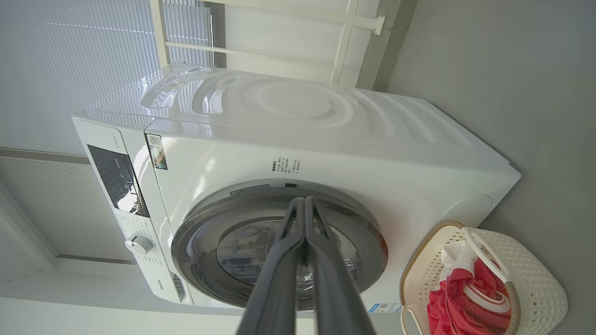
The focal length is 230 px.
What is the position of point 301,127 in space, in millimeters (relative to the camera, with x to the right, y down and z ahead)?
(10, -116, 458)

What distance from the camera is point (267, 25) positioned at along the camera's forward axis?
45.11 inches

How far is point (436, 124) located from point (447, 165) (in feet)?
0.693

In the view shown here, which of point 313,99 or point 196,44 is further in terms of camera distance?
point 196,44

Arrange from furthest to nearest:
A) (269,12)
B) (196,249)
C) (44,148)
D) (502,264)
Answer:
(44,148), (269,12), (196,249), (502,264)

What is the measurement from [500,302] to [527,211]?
0.197 metres

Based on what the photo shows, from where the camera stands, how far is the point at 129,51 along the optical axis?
46.05 inches

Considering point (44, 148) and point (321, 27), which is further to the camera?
point (44, 148)

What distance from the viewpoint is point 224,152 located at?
1.294ft

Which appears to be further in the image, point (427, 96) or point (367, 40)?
point (367, 40)

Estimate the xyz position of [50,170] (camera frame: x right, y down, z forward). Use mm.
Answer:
(-1658, -95, 1479)

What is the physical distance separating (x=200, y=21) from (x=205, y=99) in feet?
2.975

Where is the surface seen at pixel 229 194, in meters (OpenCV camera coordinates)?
(-0.124, 0.018, 0.427)

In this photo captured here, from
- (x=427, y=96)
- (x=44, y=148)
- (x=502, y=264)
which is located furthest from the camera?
(x=44, y=148)

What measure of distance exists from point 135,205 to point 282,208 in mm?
305

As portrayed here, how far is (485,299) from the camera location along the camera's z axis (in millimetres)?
399

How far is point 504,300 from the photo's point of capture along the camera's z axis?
394 millimetres

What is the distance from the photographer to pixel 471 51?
24.79 inches

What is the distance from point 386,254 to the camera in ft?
1.667

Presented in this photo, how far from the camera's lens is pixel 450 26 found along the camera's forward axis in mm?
721

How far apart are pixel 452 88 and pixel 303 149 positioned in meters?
0.611

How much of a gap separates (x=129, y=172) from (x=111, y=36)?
1201 millimetres

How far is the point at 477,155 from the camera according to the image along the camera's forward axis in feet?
1.516
